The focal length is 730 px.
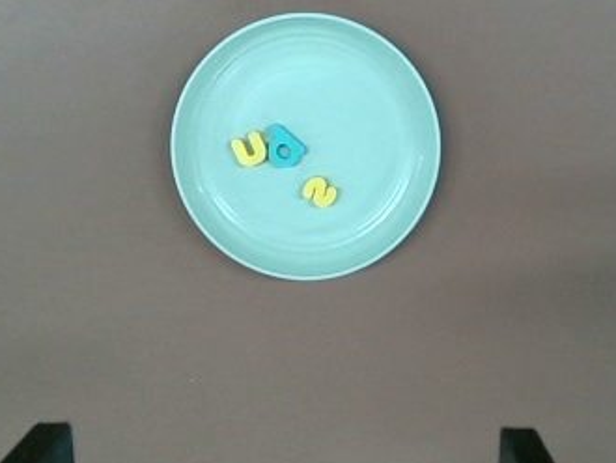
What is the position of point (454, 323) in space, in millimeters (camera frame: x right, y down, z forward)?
(118, 74, 584)

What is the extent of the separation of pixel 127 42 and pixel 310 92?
0.143 m

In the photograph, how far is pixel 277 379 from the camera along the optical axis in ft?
1.981

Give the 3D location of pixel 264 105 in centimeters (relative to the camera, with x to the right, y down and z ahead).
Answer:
(-3.3, -9.5, 54.1)

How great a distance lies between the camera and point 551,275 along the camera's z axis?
569 millimetres

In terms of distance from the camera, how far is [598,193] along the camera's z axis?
55.2cm

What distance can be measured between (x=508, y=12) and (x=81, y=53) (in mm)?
323

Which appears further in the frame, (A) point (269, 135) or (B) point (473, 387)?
(B) point (473, 387)

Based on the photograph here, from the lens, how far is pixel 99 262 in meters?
0.586

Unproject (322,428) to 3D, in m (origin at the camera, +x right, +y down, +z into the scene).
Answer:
(0.012, 0.163, 0.612)

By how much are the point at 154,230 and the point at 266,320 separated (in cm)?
11.4

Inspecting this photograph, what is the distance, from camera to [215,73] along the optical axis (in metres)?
0.528

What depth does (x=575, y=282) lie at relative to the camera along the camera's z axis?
0.570m

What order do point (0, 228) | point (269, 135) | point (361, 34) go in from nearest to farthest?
point (361, 34)
point (269, 135)
point (0, 228)

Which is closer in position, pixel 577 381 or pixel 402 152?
pixel 402 152

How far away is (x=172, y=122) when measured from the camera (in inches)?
21.88

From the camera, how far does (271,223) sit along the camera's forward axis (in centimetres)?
56.3

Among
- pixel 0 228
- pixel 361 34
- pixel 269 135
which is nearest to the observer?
pixel 361 34

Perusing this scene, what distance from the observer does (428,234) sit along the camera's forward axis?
566mm

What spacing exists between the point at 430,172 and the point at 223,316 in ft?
0.666

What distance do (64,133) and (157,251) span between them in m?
0.116

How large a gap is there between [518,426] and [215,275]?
10.97 inches

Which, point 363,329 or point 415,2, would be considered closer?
point 415,2
